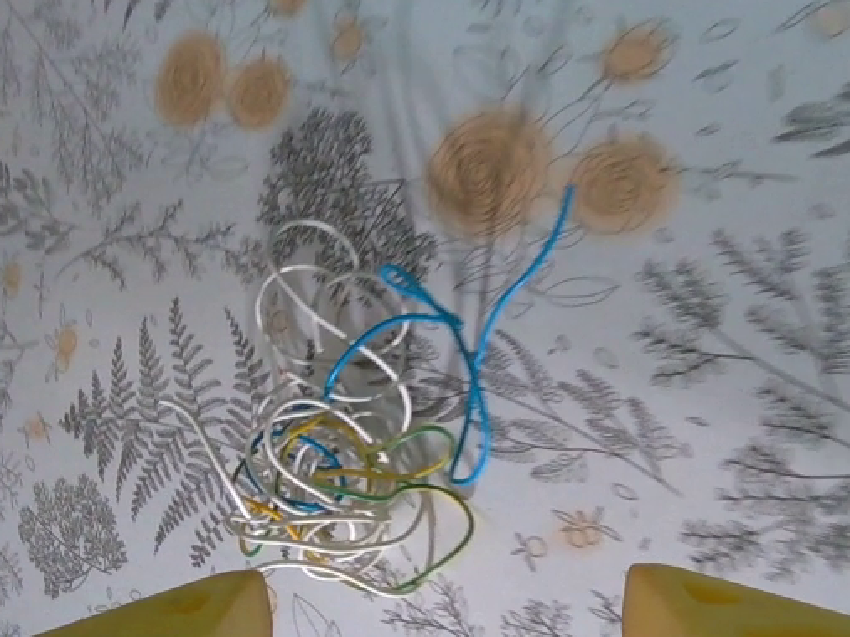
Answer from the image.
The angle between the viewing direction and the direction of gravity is 30 degrees.
